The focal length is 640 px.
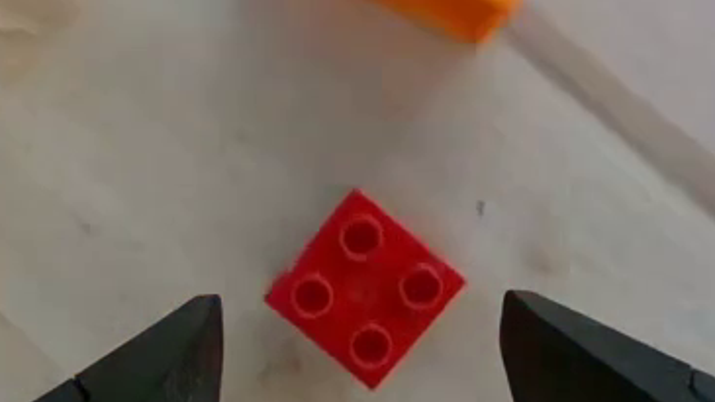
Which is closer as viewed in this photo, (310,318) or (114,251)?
(310,318)

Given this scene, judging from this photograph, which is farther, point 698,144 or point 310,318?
point 698,144

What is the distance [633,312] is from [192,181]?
0.363 feet

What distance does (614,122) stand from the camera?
15.7 cm

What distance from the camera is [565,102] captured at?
0.157 m

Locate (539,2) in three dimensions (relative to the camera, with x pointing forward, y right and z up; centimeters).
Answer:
(15.7, 4.3, 4.7)

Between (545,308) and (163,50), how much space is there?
0.356ft

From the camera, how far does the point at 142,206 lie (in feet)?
0.508

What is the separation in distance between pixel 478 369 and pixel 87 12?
13.0cm

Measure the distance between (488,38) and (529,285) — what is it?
0.196 feet

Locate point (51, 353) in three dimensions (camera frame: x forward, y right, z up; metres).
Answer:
(0.154, -0.076, -0.038)

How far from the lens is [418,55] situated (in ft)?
0.514

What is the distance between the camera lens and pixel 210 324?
0.095m

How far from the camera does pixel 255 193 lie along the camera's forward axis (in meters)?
0.155

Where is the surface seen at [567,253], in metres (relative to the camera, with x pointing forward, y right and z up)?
(0.156, 0.050, -0.013)

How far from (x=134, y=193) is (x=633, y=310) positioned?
0.407 ft

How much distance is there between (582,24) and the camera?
157 millimetres

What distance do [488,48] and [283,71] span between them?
5.0cm

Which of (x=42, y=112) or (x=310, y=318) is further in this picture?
(x=42, y=112)

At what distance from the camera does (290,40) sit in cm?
15.6

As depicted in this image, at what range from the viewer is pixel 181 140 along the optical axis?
6.12 inches
